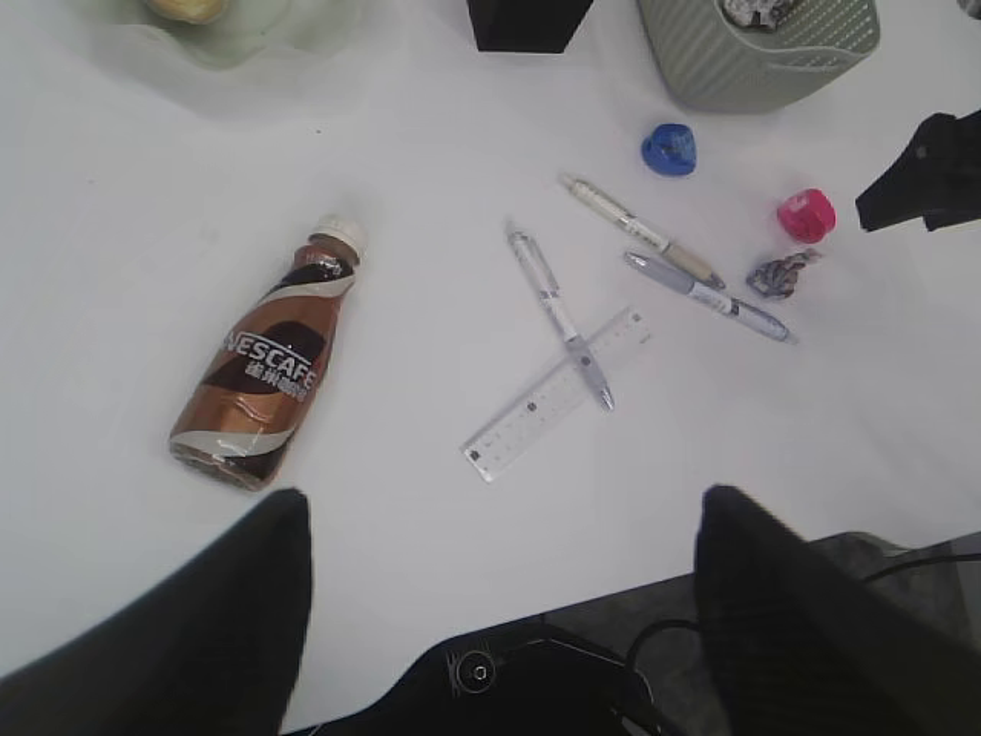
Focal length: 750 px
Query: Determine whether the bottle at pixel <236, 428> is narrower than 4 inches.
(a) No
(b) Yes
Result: b
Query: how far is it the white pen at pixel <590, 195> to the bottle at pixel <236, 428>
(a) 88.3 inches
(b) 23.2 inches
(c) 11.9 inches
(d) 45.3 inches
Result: c
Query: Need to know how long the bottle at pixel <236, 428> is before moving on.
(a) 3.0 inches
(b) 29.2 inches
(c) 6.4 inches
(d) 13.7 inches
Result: c
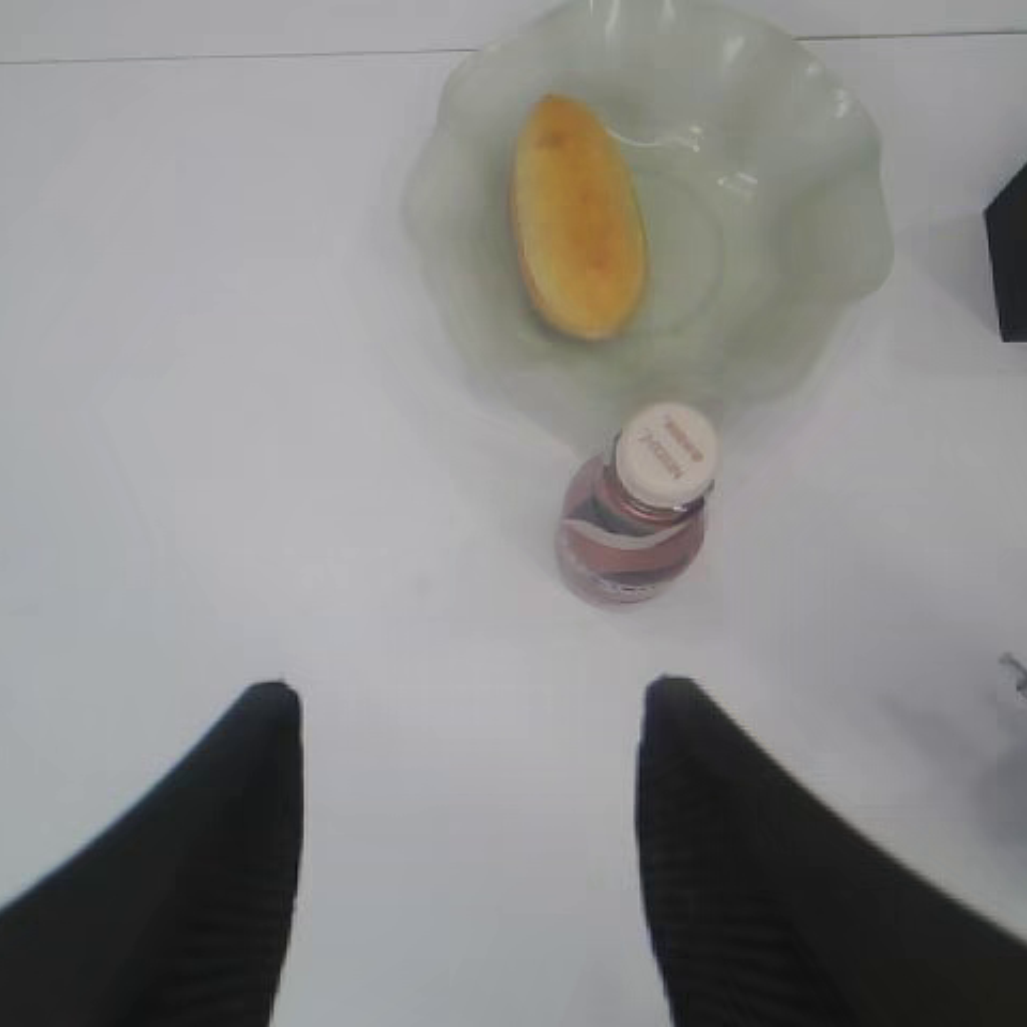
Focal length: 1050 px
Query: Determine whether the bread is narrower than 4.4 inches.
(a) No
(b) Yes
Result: b
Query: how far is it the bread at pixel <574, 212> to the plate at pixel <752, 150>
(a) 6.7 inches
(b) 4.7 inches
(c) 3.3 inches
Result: b
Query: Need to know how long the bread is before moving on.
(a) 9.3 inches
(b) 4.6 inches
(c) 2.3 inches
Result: b
